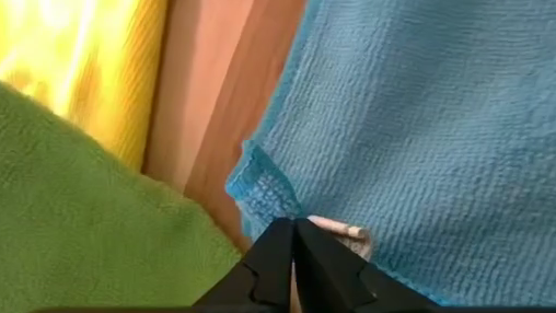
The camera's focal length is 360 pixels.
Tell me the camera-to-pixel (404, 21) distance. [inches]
About 4 in.

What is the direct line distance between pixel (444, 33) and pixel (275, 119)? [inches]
About 2 in.

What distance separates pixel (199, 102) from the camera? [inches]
About 6 in.

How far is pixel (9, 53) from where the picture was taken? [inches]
About 8 in.

